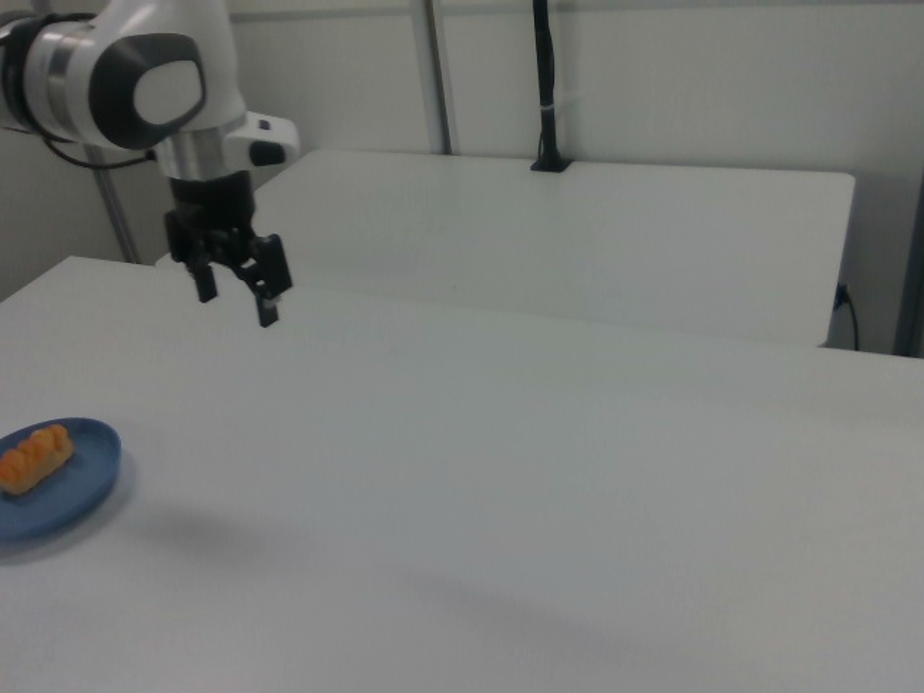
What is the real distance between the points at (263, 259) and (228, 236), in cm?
4.7
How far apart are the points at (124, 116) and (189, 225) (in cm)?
17.3
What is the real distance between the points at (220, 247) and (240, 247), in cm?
2.1
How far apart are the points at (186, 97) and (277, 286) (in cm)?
21.4
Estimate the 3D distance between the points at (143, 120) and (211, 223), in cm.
15.7
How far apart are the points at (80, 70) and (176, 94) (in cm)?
7.4
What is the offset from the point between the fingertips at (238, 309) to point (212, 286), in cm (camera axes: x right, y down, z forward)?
-3.3, -2.6, 1.8
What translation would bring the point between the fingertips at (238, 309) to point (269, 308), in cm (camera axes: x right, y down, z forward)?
4.2, 0.0, -4.5
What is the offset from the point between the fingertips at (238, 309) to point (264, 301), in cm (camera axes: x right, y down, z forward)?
3.9, -0.7, -4.9
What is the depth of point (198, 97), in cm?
73.5
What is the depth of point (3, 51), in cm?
69.9
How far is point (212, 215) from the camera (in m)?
0.832
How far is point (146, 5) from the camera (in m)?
0.702
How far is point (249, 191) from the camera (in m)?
0.852
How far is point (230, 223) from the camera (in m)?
0.843
